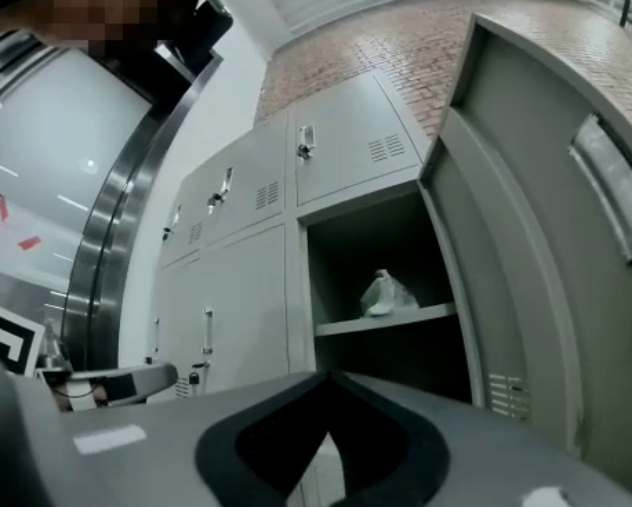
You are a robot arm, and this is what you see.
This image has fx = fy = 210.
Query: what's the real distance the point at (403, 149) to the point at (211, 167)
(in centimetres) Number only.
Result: 67.9
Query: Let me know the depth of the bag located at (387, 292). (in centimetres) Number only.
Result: 33.4
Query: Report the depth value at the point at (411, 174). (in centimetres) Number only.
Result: 33.6
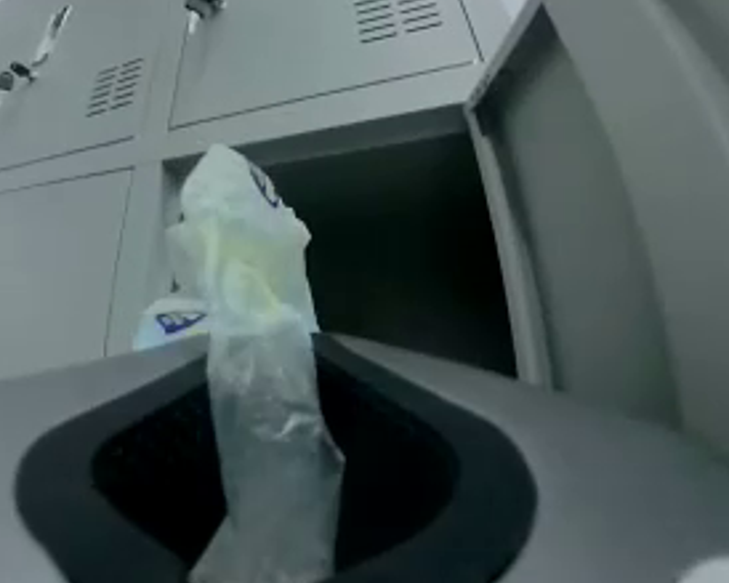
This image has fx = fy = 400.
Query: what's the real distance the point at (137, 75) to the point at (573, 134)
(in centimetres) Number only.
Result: 37.1
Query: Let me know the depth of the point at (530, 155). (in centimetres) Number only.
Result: 20.7
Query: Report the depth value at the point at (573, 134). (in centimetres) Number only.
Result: 16.8
